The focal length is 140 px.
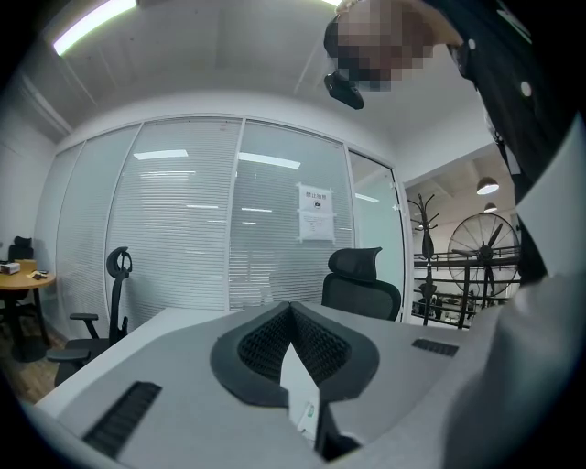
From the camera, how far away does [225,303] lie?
32.65 inches

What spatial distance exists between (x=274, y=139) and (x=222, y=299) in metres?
1.358

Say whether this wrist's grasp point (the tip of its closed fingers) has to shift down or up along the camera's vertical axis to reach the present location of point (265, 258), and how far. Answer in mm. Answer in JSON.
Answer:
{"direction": "down", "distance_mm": 118}

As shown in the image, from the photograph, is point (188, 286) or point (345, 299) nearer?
point (345, 299)

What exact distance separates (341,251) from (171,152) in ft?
4.906

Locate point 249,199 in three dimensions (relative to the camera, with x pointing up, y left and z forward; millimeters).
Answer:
(260, 292, 977)

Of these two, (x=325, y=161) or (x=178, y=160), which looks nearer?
(x=178, y=160)

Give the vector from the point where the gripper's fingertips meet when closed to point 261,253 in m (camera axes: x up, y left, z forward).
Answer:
(-0.078, 0.205, 0.847)

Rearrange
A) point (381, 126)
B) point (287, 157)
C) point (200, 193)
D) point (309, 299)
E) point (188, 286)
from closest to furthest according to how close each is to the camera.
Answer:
point (188, 286) < point (200, 193) < point (309, 299) < point (287, 157) < point (381, 126)

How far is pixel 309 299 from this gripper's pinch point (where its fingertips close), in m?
1.020

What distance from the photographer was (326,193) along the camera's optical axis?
1164 mm

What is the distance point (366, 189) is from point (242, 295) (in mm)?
1610

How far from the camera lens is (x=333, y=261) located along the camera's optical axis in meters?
0.768

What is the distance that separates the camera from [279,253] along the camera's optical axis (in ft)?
3.257

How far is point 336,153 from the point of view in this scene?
4.233ft

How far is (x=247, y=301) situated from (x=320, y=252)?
656 mm

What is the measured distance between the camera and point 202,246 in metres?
0.848

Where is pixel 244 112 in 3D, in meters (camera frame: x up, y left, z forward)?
(1.194, 0.432, 1.053)

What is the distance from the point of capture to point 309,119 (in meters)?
1.251

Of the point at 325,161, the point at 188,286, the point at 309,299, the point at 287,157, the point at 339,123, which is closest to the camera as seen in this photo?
the point at 188,286

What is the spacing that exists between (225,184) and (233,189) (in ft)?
0.233

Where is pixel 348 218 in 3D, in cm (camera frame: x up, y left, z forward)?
(14.9, -54.4, 121.3)

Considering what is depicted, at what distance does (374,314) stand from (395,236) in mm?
1439

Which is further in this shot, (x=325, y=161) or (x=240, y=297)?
(x=325, y=161)

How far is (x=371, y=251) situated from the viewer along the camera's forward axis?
53.5 centimetres

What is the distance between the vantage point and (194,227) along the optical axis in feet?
2.777

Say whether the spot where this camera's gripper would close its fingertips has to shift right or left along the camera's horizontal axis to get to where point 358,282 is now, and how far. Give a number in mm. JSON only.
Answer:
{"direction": "right", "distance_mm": 327}
